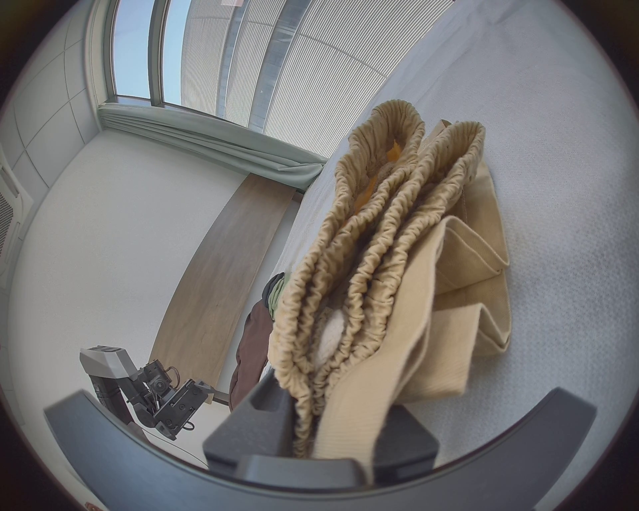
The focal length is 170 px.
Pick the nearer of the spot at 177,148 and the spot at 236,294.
the spot at 236,294
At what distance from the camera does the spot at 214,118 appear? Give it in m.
0.881 meters
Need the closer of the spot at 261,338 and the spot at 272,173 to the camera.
the spot at 261,338
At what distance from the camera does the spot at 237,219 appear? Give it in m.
1.044 meters
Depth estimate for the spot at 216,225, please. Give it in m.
0.981 meters
